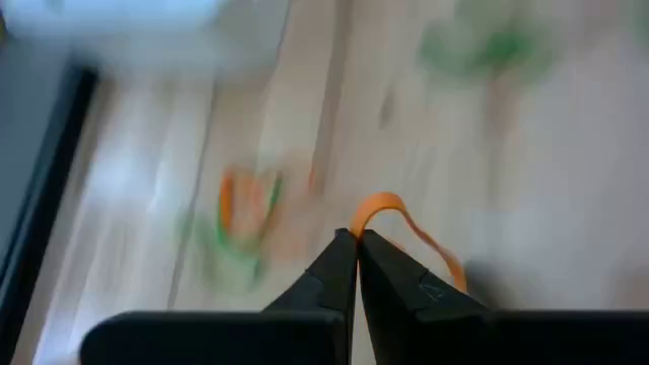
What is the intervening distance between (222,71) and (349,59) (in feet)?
0.313

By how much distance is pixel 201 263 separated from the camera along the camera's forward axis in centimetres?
24.0

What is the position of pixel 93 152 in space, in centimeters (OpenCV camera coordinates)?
(-21.1, -3.0, 29.5)

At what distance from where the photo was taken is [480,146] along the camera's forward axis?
211 mm

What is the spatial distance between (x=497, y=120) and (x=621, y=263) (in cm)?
10.4

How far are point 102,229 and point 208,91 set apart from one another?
145 mm

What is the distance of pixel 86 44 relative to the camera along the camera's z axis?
228 millimetres

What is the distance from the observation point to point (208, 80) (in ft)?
0.869

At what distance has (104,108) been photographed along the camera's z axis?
305mm

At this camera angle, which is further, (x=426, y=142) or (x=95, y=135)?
(x=95, y=135)

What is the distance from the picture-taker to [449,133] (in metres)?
0.218

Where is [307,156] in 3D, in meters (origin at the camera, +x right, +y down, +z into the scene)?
(-0.014, -0.021, 0.240)

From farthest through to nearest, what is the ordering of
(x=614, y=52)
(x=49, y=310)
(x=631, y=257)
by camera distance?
(x=49, y=310)
(x=614, y=52)
(x=631, y=257)

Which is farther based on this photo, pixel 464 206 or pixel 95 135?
pixel 95 135

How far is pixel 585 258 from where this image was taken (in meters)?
0.182

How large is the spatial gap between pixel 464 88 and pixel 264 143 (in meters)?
0.149

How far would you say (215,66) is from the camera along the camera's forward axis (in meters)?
0.233

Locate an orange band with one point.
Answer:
(383, 200)
